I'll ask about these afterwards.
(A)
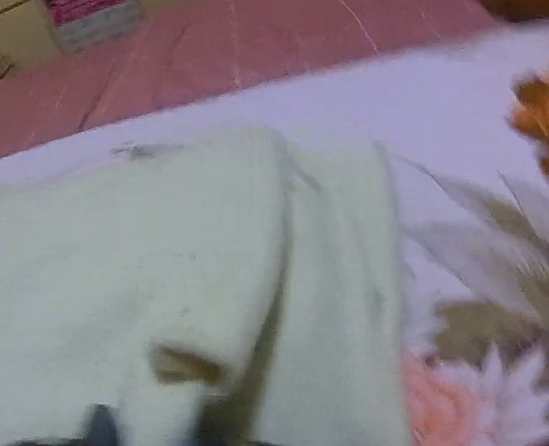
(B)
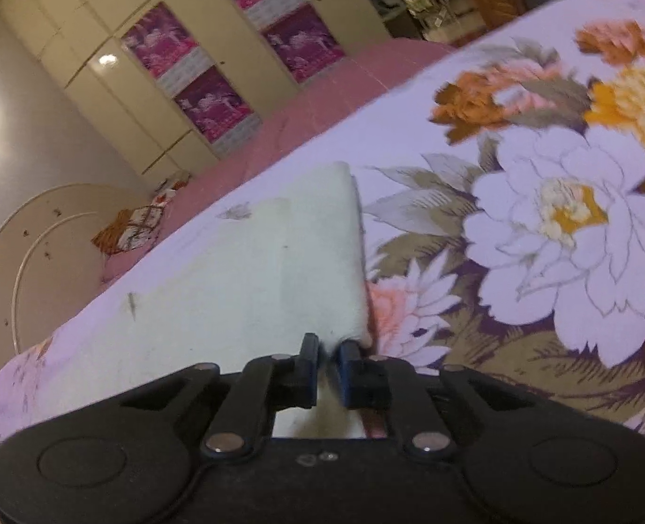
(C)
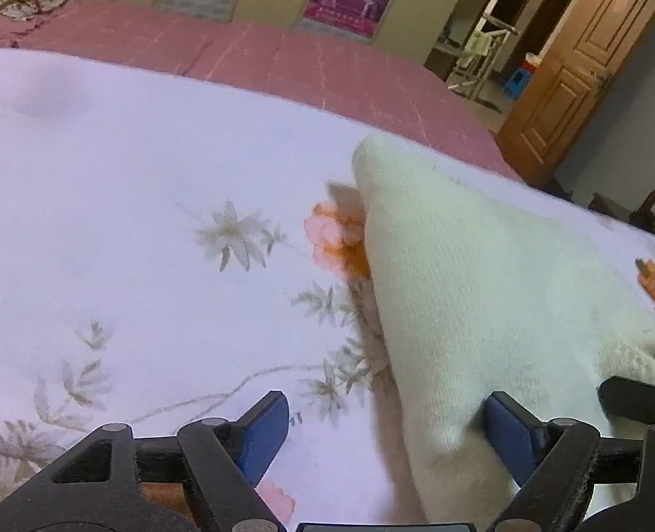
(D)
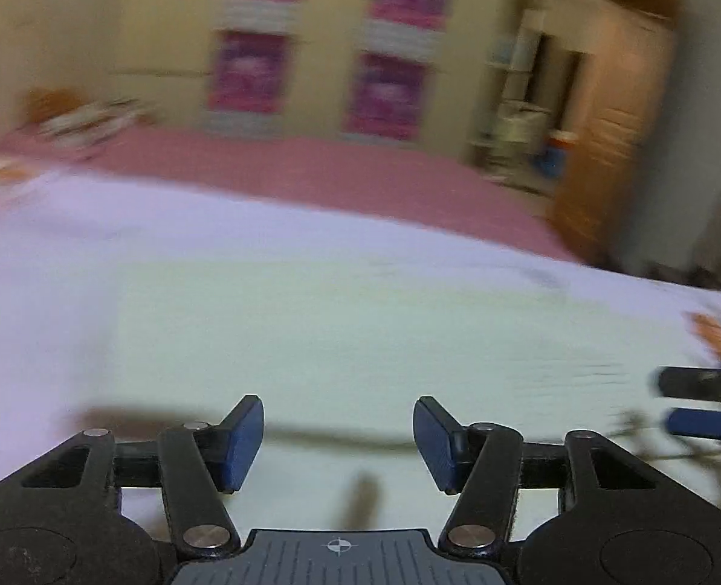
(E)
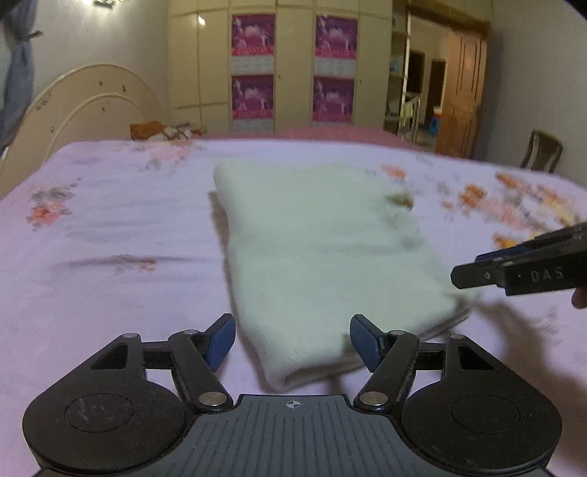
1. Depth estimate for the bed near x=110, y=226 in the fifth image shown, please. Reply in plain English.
The bed near x=110, y=226 in the fifth image shown is at a depth of 305 mm.
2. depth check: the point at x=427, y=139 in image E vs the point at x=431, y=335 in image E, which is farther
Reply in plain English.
Of the point at x=427, y=139 in image E and the point at x=431, y=335 in image E, the one with the larger depth is the point at x=427, y=139 in image E.
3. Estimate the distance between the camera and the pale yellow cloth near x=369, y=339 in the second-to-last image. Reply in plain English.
In camera coordinates, the pale yellow cloth near x=369, y=339 in the second-to-last image has a depth of 249 mm.
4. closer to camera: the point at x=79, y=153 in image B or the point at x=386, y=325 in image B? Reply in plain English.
Of the two, the point at x=79, y=153 in image B and the point at x=386, y=325 in image B, the one nearest the camera is the point at x=386, y=325 in image B.
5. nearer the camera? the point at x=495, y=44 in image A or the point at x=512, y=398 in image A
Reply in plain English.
Comparing the point at x=495, y=44 in image A with the point at x=512, y=398 in image A, the nearer to the camera is the point at x=512, y=398 in image A.
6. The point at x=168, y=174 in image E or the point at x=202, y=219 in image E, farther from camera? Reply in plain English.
Of the point at x=168, y=174 in image E and the point at x=202, y=219 in image E, the more distant from the viewpoint is the point at x=168, y=174 in image E.
